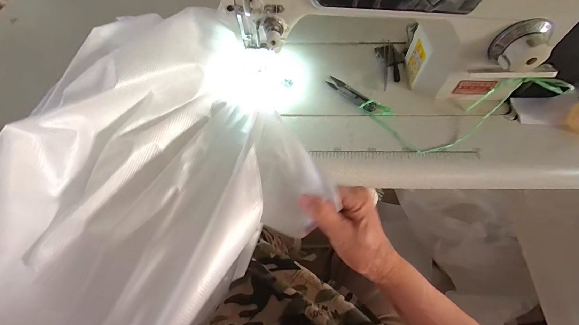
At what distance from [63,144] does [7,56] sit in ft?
1.365

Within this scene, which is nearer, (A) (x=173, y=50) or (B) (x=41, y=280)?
(B) (x=41, y=280)

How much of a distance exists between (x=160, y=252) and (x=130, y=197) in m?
0.080

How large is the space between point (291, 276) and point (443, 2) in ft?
1.442

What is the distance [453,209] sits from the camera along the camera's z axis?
2.635 ft

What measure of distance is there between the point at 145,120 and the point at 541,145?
53.6cm

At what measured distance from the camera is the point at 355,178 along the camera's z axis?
0.381m

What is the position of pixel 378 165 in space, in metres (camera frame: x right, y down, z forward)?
(0.124, 0.004, 0.383)

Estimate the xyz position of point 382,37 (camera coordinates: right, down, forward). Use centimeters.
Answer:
(17.1, -23.1, 50.2)

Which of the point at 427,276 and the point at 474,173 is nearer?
the point at 474,173

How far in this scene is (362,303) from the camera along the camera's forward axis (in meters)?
0.460

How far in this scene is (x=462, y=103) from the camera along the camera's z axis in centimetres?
42.3

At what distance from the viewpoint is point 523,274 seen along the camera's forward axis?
582 mm

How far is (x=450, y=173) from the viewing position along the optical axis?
0.378 metres

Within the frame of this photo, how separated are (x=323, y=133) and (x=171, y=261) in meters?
0.254

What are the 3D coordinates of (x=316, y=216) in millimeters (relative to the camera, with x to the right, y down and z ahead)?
(26, 54, 273)

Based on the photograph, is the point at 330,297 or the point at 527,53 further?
the point at 330,297

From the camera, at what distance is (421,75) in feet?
1.373

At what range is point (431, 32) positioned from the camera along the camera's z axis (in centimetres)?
36.1

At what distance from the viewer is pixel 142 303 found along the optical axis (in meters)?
0.256

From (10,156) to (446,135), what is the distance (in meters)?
0.522

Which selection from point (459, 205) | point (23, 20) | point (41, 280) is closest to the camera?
point (41, 280)

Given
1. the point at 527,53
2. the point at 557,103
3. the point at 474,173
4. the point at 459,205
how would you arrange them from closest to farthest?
the point at 527,53, the point at 474,173, the point at 557,103, the point at 459,205
